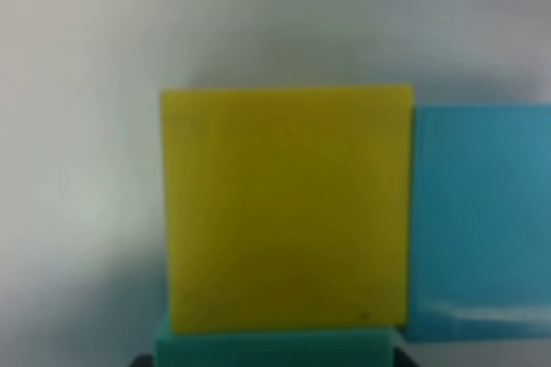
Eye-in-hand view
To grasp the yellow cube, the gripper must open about 1.7 inches.
